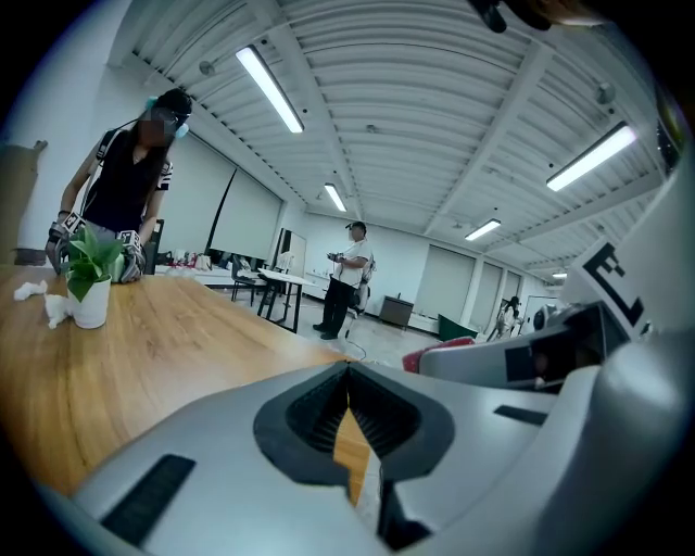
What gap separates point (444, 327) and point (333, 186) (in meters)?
4.28

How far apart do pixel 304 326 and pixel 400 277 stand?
115.50 inches

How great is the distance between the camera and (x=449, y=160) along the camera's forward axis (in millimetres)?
1781

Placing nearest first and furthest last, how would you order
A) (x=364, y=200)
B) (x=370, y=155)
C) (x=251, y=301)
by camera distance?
(x=370, y=155), (x=251, y=301), (x=364, y=200)

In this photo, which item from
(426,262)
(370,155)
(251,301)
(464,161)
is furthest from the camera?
(426,262)

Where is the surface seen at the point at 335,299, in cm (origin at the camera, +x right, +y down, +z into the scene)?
(-16.5, 28.0, 243.5)

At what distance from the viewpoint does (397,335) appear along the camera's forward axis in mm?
3640

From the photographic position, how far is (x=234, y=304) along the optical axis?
0.57 metres

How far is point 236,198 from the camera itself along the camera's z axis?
9.838 ft

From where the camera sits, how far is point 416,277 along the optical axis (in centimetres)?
433.9

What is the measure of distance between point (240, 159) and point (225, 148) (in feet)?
1.31

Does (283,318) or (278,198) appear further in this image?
(278,198)

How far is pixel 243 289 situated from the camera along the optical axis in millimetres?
3552

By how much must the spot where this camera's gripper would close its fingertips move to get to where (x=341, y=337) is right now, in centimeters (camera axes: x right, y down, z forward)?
(-8.6, 93.1, 264.5)

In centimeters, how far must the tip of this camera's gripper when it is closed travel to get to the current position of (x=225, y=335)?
41.0

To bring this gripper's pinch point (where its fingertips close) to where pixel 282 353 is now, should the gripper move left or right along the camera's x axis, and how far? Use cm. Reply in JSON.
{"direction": "left", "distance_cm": 16.5}

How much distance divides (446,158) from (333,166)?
1991mm

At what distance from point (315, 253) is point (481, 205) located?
14.280 ft

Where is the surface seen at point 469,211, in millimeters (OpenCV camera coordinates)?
(2535, -1426, 2755)

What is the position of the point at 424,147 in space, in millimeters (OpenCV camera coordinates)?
(1059, -1815, 1741)

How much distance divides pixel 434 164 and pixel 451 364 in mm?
2895

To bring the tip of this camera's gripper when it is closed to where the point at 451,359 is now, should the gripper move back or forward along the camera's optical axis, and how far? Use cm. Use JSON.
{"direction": "back", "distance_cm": 2.1}

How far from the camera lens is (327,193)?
3.93m

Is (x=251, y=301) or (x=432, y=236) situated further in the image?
(x=432, y=236)

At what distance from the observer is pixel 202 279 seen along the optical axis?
2.53 metres

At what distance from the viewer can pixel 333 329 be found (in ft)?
8.17
